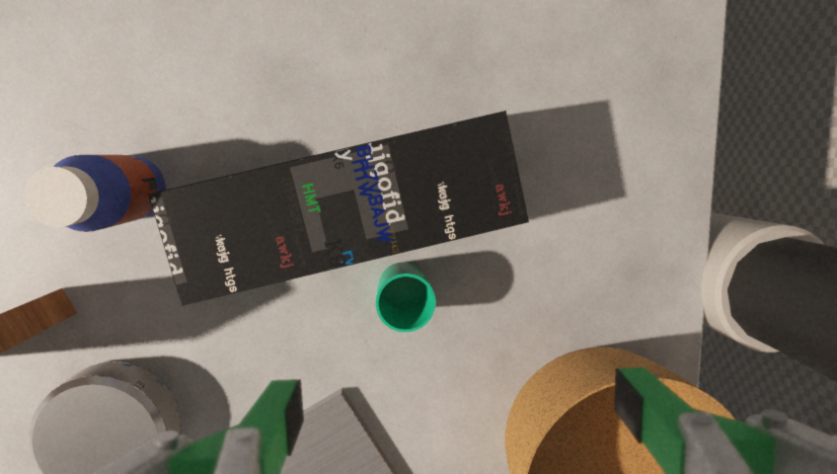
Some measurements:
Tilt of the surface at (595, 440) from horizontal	0 degrees
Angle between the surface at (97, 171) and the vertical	23 degrees
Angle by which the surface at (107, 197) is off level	67 degrees
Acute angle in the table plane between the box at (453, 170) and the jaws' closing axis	11 degrees
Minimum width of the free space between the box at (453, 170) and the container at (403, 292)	0.015 m
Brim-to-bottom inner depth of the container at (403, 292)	0.043 m
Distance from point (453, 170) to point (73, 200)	0.196 m
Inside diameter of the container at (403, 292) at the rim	0.033 m
